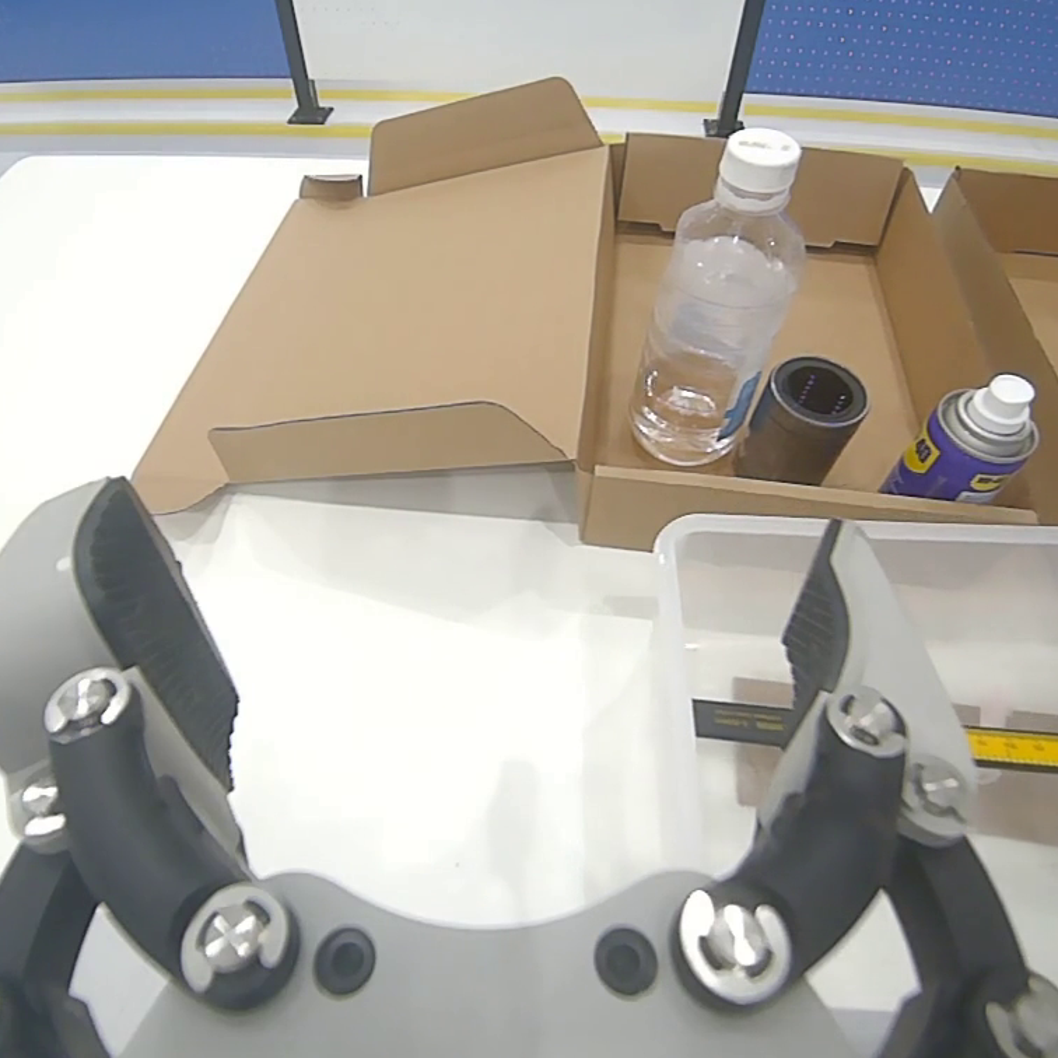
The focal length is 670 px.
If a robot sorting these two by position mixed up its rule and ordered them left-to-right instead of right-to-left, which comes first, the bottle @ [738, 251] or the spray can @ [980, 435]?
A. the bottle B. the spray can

A.

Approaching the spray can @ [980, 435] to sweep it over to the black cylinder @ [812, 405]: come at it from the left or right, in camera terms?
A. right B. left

A.

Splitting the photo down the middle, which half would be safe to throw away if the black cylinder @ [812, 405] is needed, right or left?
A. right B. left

B.

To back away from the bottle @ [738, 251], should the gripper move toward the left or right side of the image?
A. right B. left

B.

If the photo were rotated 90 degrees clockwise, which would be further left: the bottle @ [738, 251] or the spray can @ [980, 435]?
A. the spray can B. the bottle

A.

